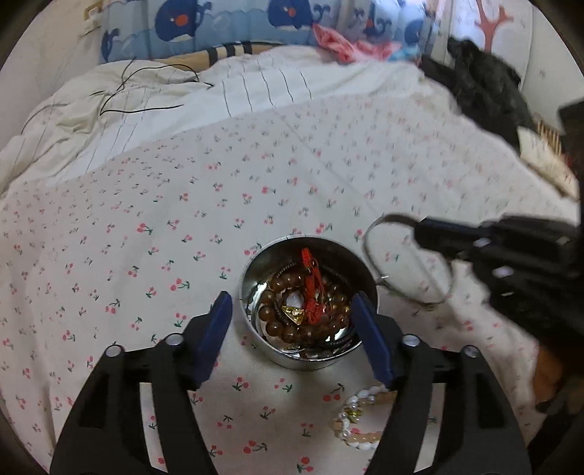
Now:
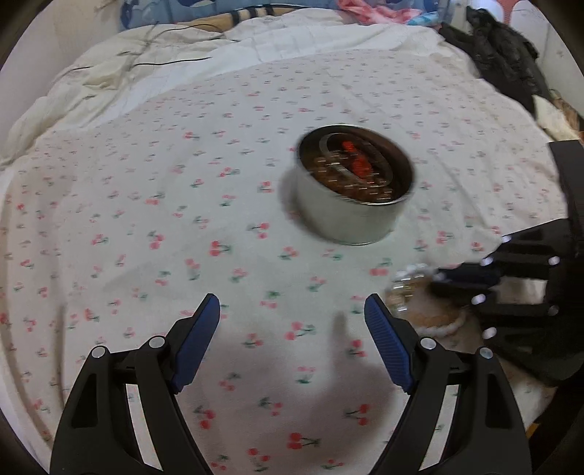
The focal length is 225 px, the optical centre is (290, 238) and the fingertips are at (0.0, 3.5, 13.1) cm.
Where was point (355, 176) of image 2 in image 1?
[305, 315]
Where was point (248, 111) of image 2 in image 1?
[205, 192]
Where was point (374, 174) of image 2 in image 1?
[331, 292]
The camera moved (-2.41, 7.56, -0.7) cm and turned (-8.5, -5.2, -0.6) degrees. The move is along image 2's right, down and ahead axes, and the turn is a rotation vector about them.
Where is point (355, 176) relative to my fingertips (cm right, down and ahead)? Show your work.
In image 1: (305, 315)
Lens distortion: small
Corrected for the turn = (305, 315) rotated by (8.5, 5.2, 0.6) degrees = (324, 280)
Disparity in y = 280 - 176 = 104 px
Pixels from centre = 280 - 238 = 42 px
Depth = (focal length · move down - pixels from centre · move ahead) / disparity = (225 · 7.56 - 42 · (-0.7)) / 104 = (1701 - (-29.4)) / 104 = 1730.4 / 104 = 16.6 cm
Right of the camera ≈ 5.1 cm
Down from the camera ≈ -4.8 cm
Offset = (right, down, depth) - fingertips = (5.1, -4.8, 16.6) - (0.0, 3.5, 13.1) = (5.1, -8.3, 3.5) cm
Between the fingers? no
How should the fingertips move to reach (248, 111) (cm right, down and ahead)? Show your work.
In image 1: (205, 192)
Lens distortion: too large to triangulate
Depth ≈ 26.9 cm
Right of the camera ≈ -5.7 cm
Down from the camera ≈ -17.3 cm
Offset = (right, down, depth) - fingertips = (-5.7, -17.3, 26.9) - (0.0, 3.5, 13.1) = (-5.7, -20.8, 13.8) cm
Between the fingers? no
